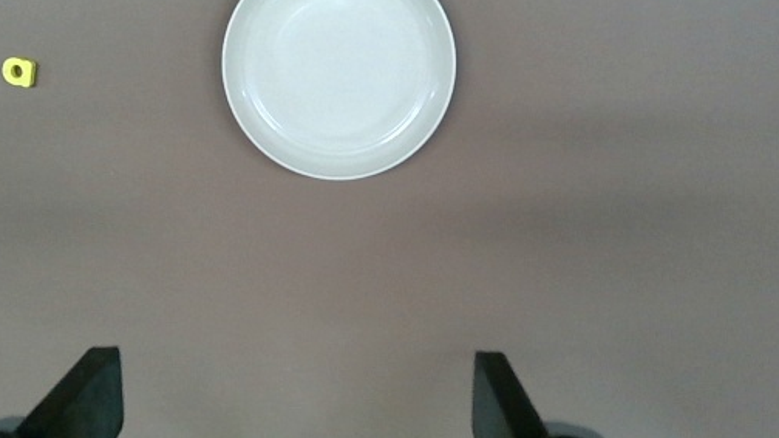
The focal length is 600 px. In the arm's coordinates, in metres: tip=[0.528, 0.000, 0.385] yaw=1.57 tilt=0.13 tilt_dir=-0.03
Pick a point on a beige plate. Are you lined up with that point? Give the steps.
Beige plate: at (339, 62)
Spot straight below the gripper: (327, 109)
Gap right in the picture ≈ 0.011 m
Gap up in the picture ≈ 0.042 m
Picture right, in the arm's axes = (cos(yaw), sin(yaw)) = (cos(1.57), sin(1.57)) = (0.001, 1.000)
Picture up, in the arm's axes = (-sin(yaw), cos(yaw)) = (-1.000, 0.001)
Move = gap right * picture right + gap up * picture up = 0.011 * (0.001, 1.000) + 0.042 * (-1.000, 0.001) = (-0.042, 0.011) m
Goal = tip + move = (0.528, 0.000) + (-0.042, 0.011) = (0.486, 0.011) m
Distance to move = sqrt((-0.042)^2 + 0.011^2) = 0.043 m
Lined up (within 0.02 m)? 0.043 >= 0.02, so no
